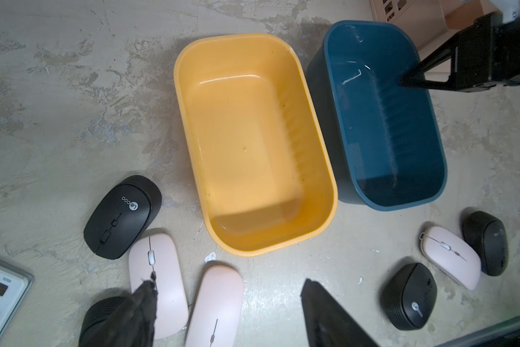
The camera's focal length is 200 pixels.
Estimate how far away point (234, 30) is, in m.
0.327
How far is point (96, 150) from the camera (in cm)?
26.3
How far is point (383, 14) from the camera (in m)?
0.373
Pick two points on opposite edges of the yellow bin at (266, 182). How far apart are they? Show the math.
True span ≈ 24.6 cm
Edges: (231, 35), (280, 247)
Apparent span = sqrt((280 - 231)^2 + (247 - 35)^2) = 218 px
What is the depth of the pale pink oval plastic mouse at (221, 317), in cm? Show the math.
True span ≈ 5.9 cm
Edges: (192, 312), (238, 321)
Apparent span = sqrt((238 - 192)^2 + (321 - 312)^2) = 47 px
Depth = focal length * true span / apparent span = 200 * 5.9 / 47 = 25.1 cm
